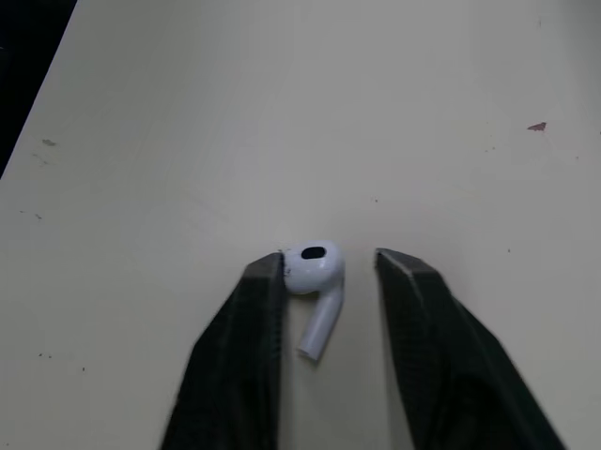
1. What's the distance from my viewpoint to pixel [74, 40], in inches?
5 inches
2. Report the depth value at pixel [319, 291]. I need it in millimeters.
97 millimeters
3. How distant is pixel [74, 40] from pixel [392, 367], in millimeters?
151 millimeters
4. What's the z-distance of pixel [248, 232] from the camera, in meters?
0.10 meters
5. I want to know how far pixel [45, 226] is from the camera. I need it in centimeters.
11 centimeters
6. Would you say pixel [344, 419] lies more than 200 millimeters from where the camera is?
no
